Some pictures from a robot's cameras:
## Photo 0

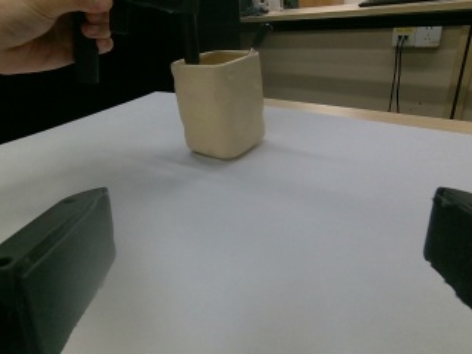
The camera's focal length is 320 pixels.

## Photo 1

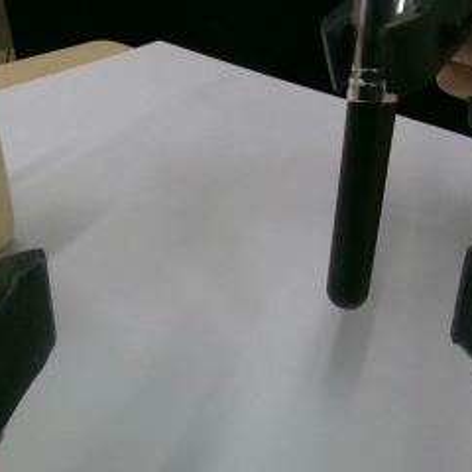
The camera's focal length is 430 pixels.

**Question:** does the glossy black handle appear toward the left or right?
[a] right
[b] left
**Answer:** [a] right

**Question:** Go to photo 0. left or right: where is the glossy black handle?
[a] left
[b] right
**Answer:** [a] left

